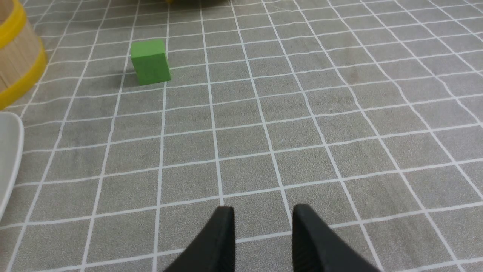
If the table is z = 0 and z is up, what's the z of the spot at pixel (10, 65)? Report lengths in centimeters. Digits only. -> 3
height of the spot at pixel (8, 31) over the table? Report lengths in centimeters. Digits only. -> 6
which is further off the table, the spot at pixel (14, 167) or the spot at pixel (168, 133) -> spot at pixel (14, 167)
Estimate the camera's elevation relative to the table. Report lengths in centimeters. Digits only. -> 22
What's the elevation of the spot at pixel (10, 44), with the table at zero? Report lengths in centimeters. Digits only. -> 5
